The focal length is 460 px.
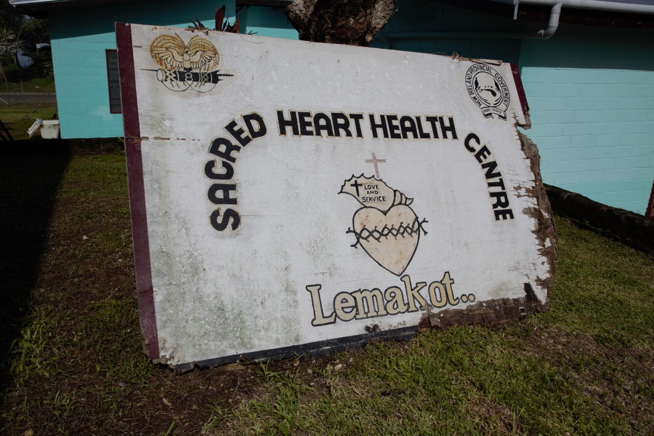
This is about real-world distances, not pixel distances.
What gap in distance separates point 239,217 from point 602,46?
559cm

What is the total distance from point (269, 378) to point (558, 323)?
6.76 ft

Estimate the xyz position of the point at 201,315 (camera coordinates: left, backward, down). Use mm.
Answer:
(671, -2438, 520)

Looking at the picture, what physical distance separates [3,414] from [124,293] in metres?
1.21

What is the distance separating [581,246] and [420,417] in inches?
141

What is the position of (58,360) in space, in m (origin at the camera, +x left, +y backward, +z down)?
(1.50, -2.55, 0.80)

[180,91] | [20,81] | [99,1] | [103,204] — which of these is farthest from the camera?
[20,81]

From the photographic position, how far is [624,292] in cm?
387

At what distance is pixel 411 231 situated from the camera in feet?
9.81

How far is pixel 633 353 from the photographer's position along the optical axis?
2.95 m

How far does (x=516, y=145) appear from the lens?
3441mm

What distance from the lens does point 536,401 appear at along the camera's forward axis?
243cm

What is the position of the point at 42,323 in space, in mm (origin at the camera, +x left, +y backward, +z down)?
(1748, -2809, 651)

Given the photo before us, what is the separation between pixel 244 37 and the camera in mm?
2850

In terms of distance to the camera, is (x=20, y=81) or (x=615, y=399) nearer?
(x=615, y=399)

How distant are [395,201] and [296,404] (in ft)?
4.57

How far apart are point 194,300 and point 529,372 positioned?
6.39 ft

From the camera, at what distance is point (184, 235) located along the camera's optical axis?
2.48m

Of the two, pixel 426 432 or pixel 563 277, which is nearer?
pixel 426 432

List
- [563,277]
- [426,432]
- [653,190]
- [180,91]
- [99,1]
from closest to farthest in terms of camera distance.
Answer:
[426,432]
[180,91]
[563,277]
[653,190]
[99,1]

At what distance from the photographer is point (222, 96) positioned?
8.86 ft

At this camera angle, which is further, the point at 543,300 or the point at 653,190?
the point at 653,190

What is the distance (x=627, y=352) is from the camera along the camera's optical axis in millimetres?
2953
